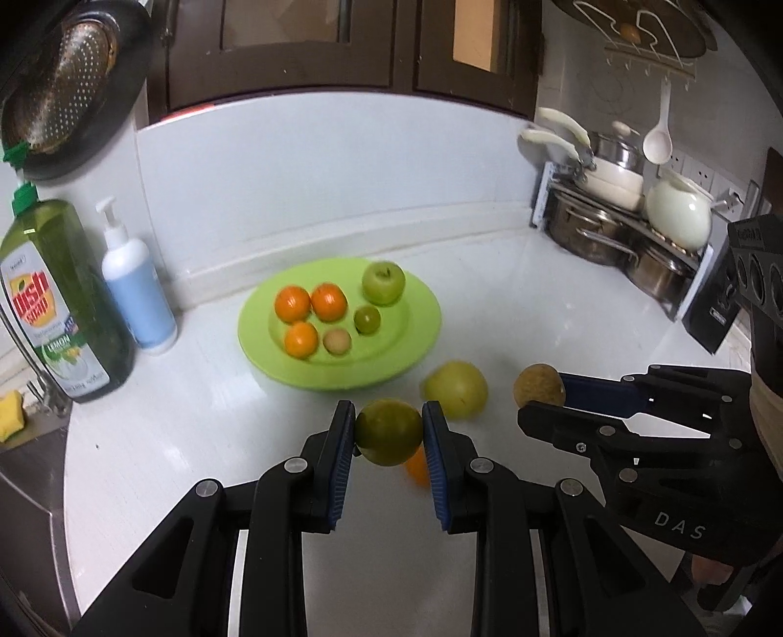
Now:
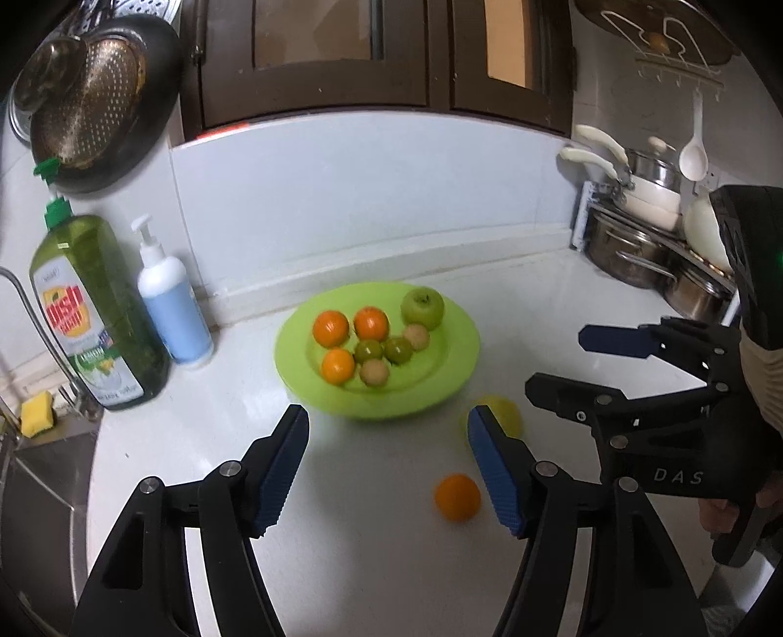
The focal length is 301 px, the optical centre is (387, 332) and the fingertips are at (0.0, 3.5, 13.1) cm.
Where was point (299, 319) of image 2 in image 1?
[261, 297]
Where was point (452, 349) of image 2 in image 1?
[414, 320]
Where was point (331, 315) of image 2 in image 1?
[293, 291]
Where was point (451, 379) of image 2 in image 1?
[414, 349]
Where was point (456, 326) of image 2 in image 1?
[417, 299]
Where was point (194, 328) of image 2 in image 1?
[158, 311]
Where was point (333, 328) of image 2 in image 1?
[295, 303]
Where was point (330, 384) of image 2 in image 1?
[294, 358]
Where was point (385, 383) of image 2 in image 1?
[348, 353]
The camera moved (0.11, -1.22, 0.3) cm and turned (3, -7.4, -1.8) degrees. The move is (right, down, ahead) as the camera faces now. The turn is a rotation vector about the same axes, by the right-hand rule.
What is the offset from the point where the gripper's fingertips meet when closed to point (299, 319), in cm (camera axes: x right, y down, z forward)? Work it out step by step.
Same point in image 1: (261, 297)
Lens distortion: small
With the camera's turn undone = (261, 297) rotated by (-3, 7.4, 1.8) degrees = (306, 311)
Parallax in y = 311 − 319 = -8 px, too small to triangulate
Depth ≈ 34.8 cm
Right of the camera ≈ -10.6 cm
Down from the camera ≈ -1.6 cm
From the fingertips = (right, down, depth) − fingertips = (-10.6, -1.6, 34.8) − (0.0, 3.5, 13.1) = (-10.6, -5.1, 21.7) cm
Would the fingertips close on that exact spot? no
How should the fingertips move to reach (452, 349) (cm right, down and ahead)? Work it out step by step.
Same point in image 1: (414, 320)
Lens distortion: small
With the camera's turn undone = (414, 320) rotated by (-3, 7.4, 1.8) degrees = (454, 337)
Parallax in y = 337 − 349 = -12 px
Pixels from centre = 337 − 332 = 5 px
Depth = (focal length × move down − pixels from centre × move ahead) / parallax = (301 × (-1.22) − 5 × 0.3) / (-12) = (-367.22 − 1.5) / (-12) = -368.72 / (-12) = 30.7 cm
Right of the camera = (x − centre x) × depth / focal length = (452 − 387) × 30.7 / 301 = 6.6 cm
Down from the camera = (y − centre y) × depth / focal length = (349 − 332) × 30.7 / 301 = 1.7 cm
From the fingertips = (right, down, depth) − fingertips = (6.6, 1.7, 30.7) − (0.0, 3.5, 13.1) = (6.6, -1.8, 17.6) cm
Would the fingertips close on that exact spot? no
